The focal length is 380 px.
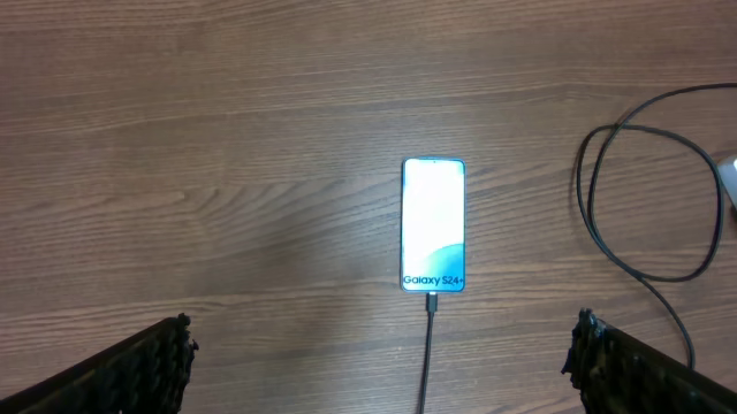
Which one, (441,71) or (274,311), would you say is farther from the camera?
(441,71)

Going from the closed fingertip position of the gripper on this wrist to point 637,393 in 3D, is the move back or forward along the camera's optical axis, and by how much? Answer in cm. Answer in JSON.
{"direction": "back", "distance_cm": 2.4}

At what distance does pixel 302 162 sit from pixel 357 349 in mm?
228

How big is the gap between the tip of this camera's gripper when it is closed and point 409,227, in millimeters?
350

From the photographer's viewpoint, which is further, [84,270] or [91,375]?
[84,270]

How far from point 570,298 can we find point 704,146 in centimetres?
27.4

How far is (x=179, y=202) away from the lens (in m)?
0.435

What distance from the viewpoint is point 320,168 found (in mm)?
450

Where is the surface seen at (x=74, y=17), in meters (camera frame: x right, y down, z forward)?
(-0.357, -0.230, 0.448)

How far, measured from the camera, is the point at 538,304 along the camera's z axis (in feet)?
1.481

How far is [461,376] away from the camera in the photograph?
0.437 meters

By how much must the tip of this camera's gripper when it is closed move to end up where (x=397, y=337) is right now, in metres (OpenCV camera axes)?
(0.034, 0.118, 0.341)

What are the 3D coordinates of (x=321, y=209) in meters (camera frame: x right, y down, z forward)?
(-0.056, 0.002, 0.445)

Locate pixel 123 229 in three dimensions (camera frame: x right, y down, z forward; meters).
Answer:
(-0.283, 0.025, 0.427)

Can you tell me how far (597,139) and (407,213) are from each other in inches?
10.52

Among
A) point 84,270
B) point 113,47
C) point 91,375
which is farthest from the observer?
point 113,47

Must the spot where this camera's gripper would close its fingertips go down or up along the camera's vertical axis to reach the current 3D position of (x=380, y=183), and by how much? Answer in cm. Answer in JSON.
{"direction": "up", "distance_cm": 6.3}

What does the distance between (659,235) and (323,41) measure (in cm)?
49.0

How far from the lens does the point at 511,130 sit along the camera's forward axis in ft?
1.545

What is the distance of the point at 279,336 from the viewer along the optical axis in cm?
42.7

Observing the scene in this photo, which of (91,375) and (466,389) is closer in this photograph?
(91,375)

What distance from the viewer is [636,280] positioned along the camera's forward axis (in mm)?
464

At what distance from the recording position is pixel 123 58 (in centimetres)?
44.7

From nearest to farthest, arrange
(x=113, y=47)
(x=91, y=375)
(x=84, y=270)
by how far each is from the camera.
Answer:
1. (x=91, y=375)
2. (x=84, y=270)
3. (x=113, y=47)

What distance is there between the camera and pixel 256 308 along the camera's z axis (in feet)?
1.407

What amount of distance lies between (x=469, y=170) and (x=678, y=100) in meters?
0.304

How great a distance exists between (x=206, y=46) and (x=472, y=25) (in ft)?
1.103
